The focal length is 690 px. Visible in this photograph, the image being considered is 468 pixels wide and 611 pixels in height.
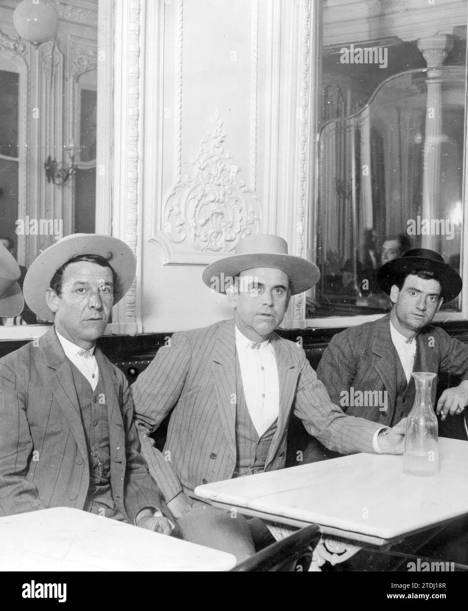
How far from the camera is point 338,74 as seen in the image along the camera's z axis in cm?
439

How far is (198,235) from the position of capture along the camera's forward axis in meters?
3.49

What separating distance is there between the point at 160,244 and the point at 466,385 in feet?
5.35

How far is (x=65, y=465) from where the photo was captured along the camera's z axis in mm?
2186

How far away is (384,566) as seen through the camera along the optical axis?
278cm

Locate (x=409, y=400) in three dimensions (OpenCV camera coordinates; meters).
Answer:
(0.90, 0.48, 3.54)

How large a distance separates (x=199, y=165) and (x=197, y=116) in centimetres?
24

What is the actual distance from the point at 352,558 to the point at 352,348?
101 cm

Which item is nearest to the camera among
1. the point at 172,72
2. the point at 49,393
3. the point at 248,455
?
the point at 49,393

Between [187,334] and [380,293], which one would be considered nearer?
[187,334]

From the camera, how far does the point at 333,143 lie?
175 inches

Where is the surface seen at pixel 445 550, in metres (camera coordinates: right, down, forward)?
(0.92, 1.06, 3.02)

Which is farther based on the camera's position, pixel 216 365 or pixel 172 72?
pixel 172 72

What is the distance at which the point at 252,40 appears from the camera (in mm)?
3676

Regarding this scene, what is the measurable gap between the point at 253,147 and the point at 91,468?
6.72 ft

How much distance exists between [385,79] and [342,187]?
3.07 ft

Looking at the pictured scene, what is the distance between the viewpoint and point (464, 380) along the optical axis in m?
3.63

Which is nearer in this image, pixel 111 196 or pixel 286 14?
pixel 111 196

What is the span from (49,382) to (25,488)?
1.11 feet

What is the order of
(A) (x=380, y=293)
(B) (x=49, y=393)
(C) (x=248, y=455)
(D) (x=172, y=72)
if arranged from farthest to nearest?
(A) (x=380, y=293), (D) (x=172, y=72), (C) (x=248, y=455), (B) (x=49, y=393)

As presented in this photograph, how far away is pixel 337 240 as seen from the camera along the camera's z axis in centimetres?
456

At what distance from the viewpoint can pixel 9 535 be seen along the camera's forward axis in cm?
156

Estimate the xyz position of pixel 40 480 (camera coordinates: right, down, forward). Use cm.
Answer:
(-60, 54, 214)
